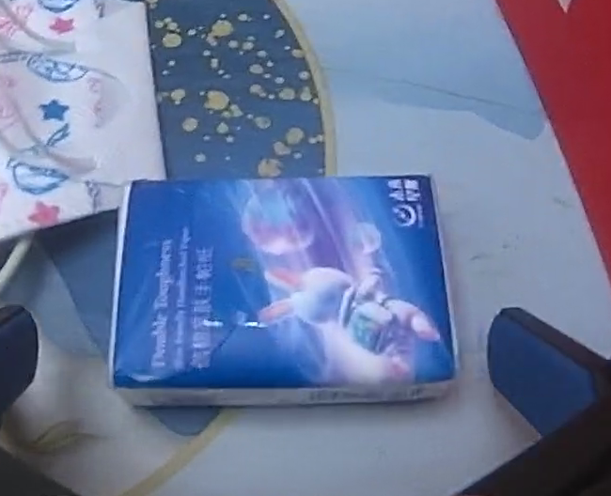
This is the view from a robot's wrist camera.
Prompt: Tell me the distance from the viewpoint to pixel (323, 38). (in cm) Roughly is fine. Spell it out.
Response: twenty-two centimetres

Prompt: What's the spatial distance between pixel (31, 84) and pixel (515, 19) (cm)? Roughly is fine. Spell it out.
Response: fifteen centimetres

Prompt: Work out how far pixel (39, 44) is from the camera's viewpoint. (in cm) Roughly is fine. Spell it out.
Response: twenty centimetres

Prompt: At what distance from the camera does pixel (544, 73) appear (cm)? Roughly is fine. Spell it out.
Response: twenty centimetres

